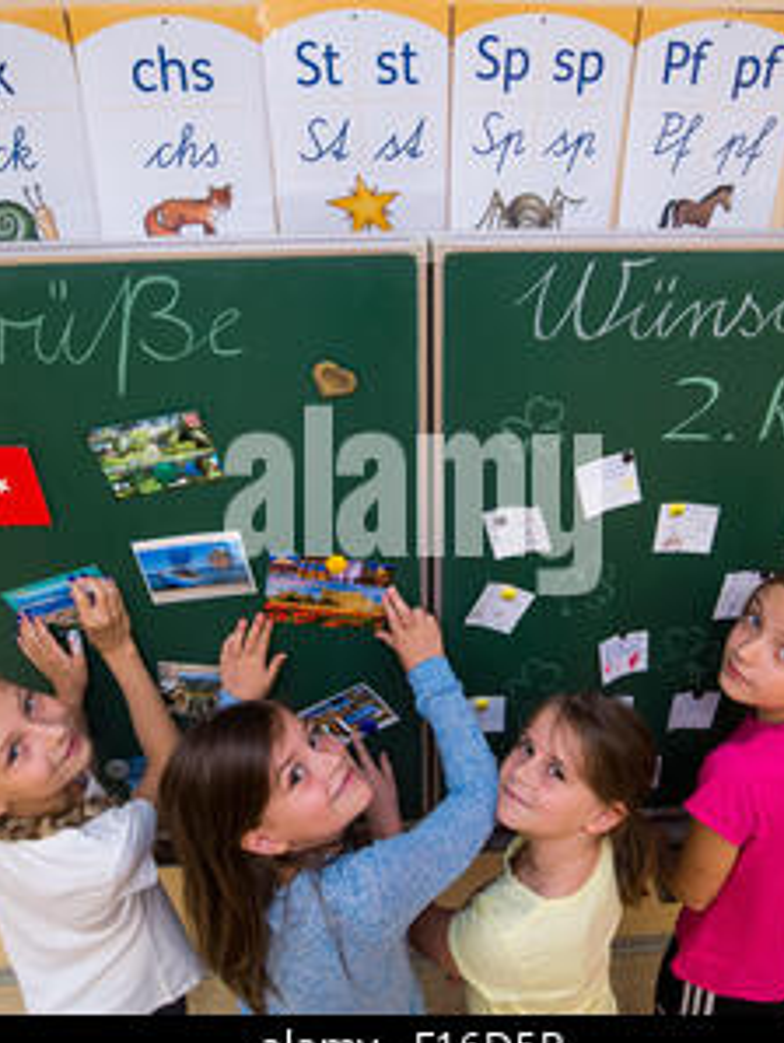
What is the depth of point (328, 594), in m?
1.473
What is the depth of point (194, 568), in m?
1.435
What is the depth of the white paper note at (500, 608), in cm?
153.0
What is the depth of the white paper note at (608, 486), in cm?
140.1
